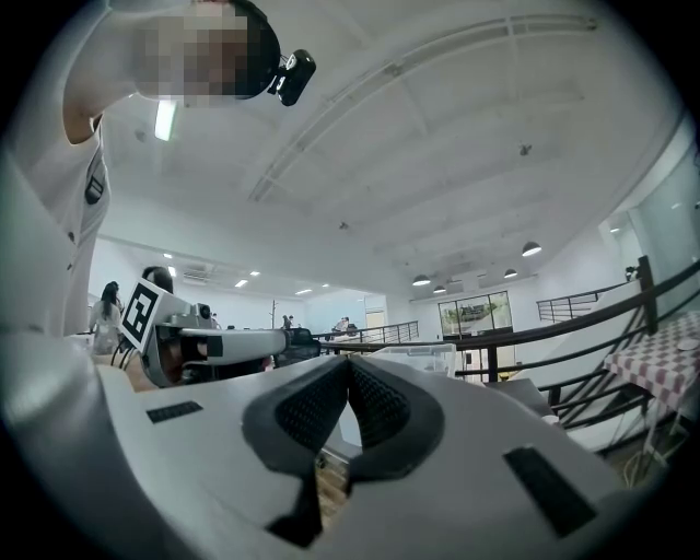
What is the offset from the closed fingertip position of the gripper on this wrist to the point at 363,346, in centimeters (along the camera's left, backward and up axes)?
(-12.8, -133.7, -59.5)

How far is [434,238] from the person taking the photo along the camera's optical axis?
4612 mm

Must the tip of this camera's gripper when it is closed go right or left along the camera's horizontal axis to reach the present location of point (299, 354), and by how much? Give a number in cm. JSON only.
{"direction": "left", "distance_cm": 52.1}

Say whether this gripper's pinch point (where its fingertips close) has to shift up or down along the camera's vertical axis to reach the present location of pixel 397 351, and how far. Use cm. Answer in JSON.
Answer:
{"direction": "down", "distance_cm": 43.0}

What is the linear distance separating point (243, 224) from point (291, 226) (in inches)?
38.33

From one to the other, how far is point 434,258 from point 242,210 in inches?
234.83

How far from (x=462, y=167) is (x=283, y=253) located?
3.76m

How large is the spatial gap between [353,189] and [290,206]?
1371mm

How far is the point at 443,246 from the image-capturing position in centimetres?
499.8

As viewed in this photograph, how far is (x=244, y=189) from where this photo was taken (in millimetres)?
2366

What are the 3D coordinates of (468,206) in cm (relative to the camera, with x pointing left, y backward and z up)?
(-283.5, -328.4, 167.4)

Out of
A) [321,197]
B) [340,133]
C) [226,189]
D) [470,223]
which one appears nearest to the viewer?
[340,133]

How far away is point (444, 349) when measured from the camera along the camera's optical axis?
2.684ft

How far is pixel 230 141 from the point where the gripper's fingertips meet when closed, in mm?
2855

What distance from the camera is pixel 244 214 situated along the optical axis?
2.52 metres

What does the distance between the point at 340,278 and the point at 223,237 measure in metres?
2.74

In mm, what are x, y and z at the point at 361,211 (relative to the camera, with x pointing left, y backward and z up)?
(-253, -3631, 1476)

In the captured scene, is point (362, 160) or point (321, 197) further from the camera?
point (321, 197)

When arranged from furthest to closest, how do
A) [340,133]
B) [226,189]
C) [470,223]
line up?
[470,223] > [226,189] > [340,133]

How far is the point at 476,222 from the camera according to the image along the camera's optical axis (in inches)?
146.73

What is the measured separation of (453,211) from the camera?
3535 millimetres

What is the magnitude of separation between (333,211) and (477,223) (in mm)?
3893

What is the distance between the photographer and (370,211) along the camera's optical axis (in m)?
3.65

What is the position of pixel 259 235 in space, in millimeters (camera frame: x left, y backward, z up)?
(1656, -2744, 734)

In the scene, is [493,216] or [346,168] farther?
[493,216]

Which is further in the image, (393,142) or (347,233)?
(347,233)

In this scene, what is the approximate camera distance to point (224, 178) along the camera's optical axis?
2073mm
